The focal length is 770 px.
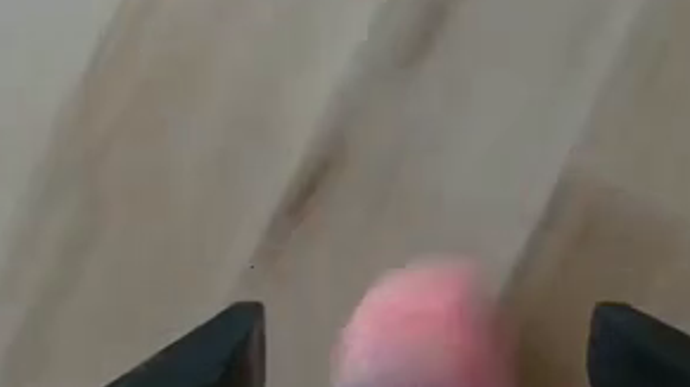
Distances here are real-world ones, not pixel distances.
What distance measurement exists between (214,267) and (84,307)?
1.01 inches

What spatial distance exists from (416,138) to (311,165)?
0.066 feet

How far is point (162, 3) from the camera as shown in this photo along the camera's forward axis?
5.88 inches

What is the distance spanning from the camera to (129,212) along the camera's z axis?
14.6 centimetres

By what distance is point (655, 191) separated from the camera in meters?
0.142

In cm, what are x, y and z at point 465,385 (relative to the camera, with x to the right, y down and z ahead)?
(2.0, 3.2, 12.7)

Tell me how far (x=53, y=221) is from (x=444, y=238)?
7.4 cm

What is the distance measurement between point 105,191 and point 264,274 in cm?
3.4

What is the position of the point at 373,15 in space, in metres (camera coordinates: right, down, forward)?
(0.006, -0.034, 0.147)

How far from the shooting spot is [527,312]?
14.1 cm

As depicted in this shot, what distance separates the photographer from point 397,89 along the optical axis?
14.6cm

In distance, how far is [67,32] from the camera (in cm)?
15.0

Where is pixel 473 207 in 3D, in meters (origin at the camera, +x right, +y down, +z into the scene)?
(0.024, 0.003, 0.143)

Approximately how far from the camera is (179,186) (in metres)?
0.146

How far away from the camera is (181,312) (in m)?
0.144

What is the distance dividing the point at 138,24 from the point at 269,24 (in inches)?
0.99

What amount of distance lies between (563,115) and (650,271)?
0.033 metres

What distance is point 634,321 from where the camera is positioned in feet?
0.321
